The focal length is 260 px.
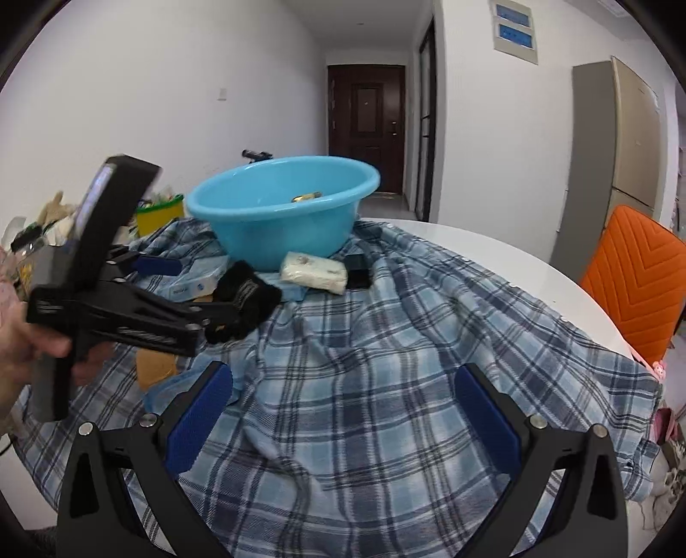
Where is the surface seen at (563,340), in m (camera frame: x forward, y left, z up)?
(0.229, -0.267, -0.063)

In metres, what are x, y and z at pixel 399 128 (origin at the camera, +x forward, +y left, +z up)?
(3.453, -0.898, 2.442)

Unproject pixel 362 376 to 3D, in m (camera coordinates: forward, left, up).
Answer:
(0.199, -0.017, -0.070)

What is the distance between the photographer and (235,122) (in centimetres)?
129.9

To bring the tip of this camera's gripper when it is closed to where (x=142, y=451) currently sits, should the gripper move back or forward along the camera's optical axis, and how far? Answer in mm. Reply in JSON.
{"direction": "back", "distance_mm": 84}

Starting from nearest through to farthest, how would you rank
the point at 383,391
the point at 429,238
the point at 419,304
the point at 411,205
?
the point at 383,391 < the point at 419,304 < the point at 429,238 < the point at 411,205

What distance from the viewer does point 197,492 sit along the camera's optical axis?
0.118 metres

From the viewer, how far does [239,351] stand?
22.1 cm

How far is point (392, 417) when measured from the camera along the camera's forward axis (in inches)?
7.13

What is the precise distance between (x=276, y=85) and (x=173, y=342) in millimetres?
2365

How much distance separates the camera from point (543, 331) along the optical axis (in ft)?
0.820

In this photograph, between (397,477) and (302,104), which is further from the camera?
(302,104)

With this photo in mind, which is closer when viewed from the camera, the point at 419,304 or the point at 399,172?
the point at 419,304

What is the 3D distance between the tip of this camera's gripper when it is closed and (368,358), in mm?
87

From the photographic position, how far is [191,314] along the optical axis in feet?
0.478

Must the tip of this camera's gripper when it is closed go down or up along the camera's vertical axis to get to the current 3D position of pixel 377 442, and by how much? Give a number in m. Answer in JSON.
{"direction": "down", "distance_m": 0.074}

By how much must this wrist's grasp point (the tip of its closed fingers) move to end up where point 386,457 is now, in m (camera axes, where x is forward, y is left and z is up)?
(0.024, -0.030, -0.081)

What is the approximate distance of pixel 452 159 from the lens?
133.4 cm

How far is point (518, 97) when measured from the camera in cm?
100.2

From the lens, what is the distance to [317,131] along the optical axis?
10.280 ft

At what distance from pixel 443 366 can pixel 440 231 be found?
15.58 inches

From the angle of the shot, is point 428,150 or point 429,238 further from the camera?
point 428,150

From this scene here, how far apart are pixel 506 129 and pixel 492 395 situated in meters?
1.734

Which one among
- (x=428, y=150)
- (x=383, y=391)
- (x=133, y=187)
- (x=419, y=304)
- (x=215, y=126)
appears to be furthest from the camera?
(x=428, y=150)

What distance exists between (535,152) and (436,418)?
179.1 centimetres

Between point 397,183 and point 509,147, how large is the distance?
2.892 m

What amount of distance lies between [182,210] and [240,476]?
2.129 feet
